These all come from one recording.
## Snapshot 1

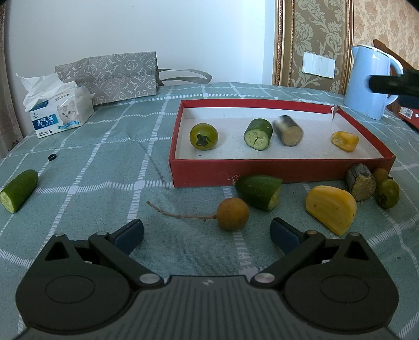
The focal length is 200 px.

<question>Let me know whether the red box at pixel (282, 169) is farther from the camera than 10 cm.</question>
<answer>Yes</answer>
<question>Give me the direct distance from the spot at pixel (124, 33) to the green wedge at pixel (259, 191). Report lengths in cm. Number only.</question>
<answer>77.2</answer>
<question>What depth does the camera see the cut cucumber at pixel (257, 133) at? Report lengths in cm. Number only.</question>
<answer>23.2</answer>
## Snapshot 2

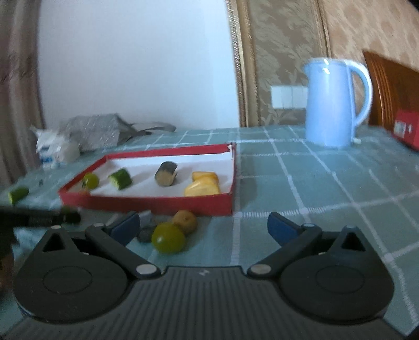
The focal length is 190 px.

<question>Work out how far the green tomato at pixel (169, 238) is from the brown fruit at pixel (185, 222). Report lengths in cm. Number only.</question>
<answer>3.1</answer>
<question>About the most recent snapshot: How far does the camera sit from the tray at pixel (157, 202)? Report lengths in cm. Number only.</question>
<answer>25.0</answer>
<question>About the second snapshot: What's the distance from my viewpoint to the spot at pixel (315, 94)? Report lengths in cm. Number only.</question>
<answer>42.9</answer>
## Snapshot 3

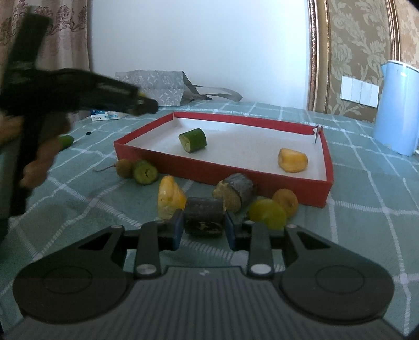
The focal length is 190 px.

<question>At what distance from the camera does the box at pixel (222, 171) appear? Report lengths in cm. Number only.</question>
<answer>22.1</answer>
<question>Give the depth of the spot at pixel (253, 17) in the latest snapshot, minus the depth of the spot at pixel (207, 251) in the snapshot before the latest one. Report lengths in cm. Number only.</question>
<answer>41.7</answer>
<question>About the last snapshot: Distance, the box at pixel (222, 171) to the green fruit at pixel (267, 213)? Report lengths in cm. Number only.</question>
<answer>8.0</answer>
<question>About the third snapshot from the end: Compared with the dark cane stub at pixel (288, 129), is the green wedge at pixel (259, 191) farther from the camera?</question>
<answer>No</answer>
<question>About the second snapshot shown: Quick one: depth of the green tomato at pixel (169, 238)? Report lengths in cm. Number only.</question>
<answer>18.9</answer>
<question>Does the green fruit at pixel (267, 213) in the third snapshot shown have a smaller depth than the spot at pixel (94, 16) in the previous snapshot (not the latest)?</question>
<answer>Yes</answer>
